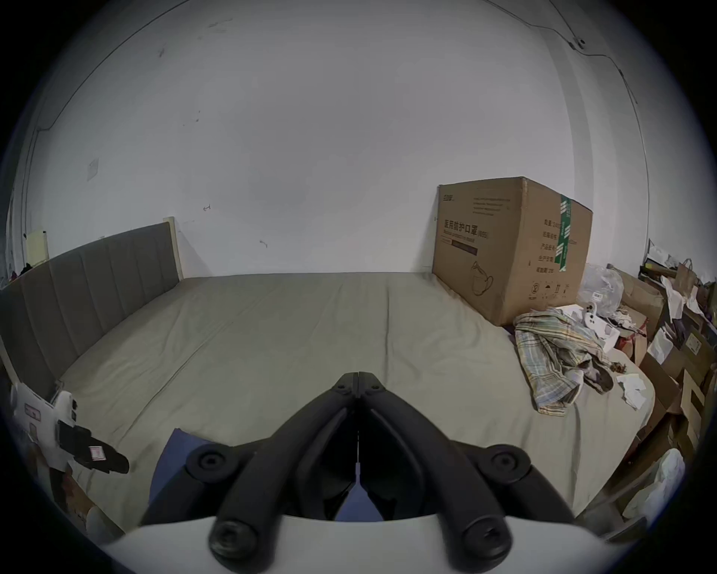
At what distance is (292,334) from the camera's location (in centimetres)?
55.8

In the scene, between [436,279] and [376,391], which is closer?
[376,391]

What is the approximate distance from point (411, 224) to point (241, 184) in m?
0.917

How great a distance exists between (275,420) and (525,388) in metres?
0.525

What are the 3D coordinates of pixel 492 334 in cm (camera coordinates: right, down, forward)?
(41.5, 14.5, 56.6)

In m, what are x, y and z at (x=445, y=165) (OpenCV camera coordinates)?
(0.471, -0.659, 0.967)

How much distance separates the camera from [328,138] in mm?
868

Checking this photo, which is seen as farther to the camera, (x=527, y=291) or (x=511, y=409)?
(x=527, y=291)

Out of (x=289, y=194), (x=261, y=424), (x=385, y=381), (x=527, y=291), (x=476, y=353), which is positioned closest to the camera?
(x=261, y=424)

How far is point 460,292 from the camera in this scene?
0.858 m

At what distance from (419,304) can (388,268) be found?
0.428 m

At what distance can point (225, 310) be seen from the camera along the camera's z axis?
2.165 feet

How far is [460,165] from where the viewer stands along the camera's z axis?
3.181ft

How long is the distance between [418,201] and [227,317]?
1.020m

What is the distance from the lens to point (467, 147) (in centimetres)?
92.8

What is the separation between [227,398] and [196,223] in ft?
3.421

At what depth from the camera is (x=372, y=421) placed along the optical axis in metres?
0.075

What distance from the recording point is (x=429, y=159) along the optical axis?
950 mm

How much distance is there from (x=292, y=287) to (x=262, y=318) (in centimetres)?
27.7

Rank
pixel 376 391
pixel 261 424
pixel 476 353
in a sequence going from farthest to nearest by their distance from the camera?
1. pixel 476 353
2. pixel 261 424
3. pixel 376 391

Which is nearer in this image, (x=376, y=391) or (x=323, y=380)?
(x=376, y=391)

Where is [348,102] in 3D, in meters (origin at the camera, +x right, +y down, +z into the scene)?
(-0.051, -0.930, 0.799)

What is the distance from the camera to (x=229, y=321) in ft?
1.947
